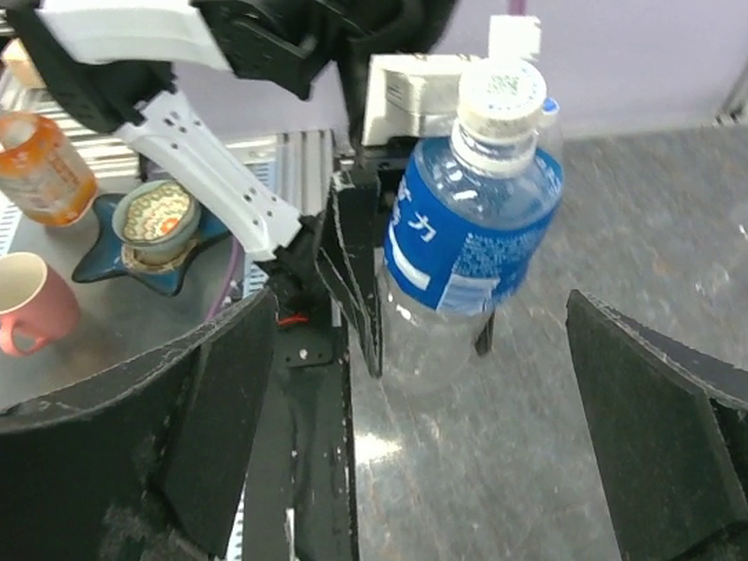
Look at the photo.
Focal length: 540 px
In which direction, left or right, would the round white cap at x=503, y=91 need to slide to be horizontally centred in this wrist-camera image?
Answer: left
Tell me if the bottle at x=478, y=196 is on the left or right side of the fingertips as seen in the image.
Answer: right
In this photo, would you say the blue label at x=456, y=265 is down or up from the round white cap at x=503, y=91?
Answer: down
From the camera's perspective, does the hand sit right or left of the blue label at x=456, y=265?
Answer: left
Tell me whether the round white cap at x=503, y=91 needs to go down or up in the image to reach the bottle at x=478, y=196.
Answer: down
